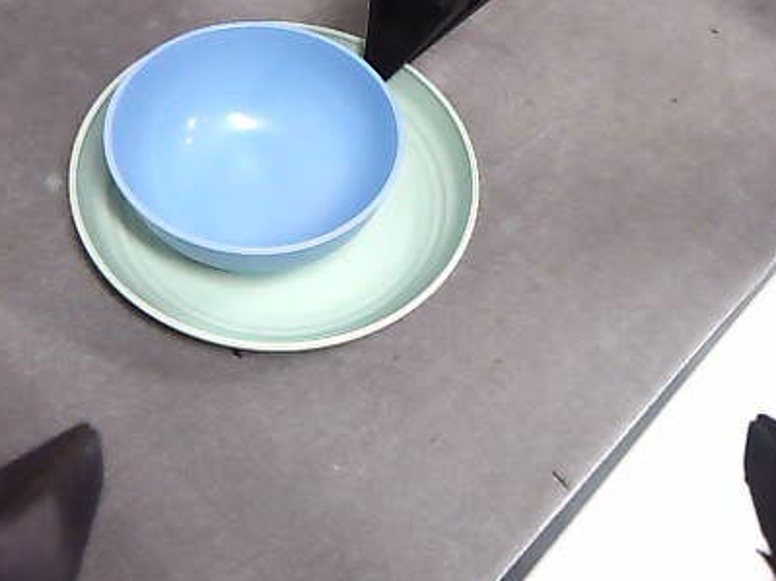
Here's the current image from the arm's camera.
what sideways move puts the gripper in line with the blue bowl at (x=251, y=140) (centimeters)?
Left by 9.5 cm
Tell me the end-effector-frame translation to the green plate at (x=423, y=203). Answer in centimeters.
Left by 0.3 cm / down by 7.8 cm / forward by 33.7 cm
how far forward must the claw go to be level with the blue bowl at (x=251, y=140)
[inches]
~13.9 in
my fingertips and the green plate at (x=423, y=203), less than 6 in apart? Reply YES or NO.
NO
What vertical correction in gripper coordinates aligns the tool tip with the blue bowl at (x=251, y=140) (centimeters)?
Down by 4.9 cm
